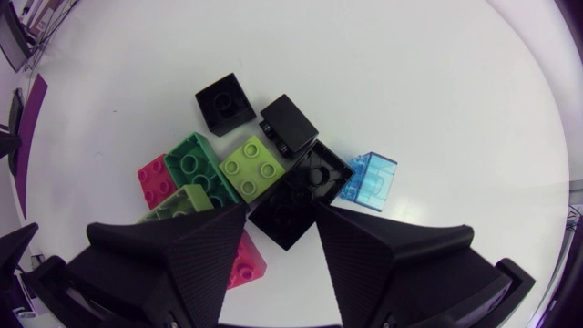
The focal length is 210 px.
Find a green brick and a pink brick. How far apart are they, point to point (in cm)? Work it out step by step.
Green brick: at (251, 169), depth ≈ 12.5 cm
Pink brick: at (158, 187), depth ≈ 12.6 cm
Offset across the image ≈ 7.0 cm
Depth offset = 12.6 - 12.5 = 0.1 cm
Straight-line distance = √(offset across the image² + depth offset²) = √(7.0² + 0.1²) = 7.0 cm
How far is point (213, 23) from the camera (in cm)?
16.7
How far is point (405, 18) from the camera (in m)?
0.158
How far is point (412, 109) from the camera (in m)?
0.145
